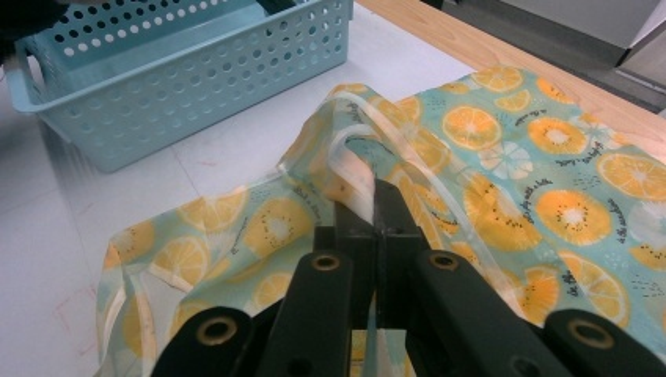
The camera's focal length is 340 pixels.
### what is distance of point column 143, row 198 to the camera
About 283 millimetres

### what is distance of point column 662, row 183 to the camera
About 244 millimetres

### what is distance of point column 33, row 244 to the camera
About 262 millimetres

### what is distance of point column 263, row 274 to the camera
About 229 millimetres

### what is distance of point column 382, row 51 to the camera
About 390 millimetres

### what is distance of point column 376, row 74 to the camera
About 365 millimetres

